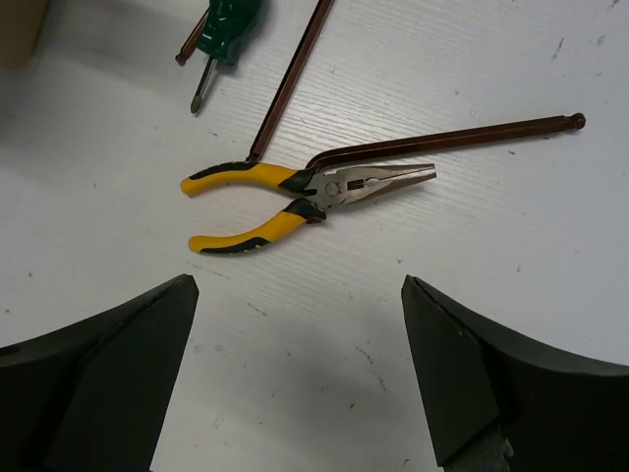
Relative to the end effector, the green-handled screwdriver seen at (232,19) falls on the left.
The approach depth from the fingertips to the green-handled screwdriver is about 18 centimetres.
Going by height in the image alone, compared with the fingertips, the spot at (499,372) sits lower.
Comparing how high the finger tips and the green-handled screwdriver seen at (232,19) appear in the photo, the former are lower.
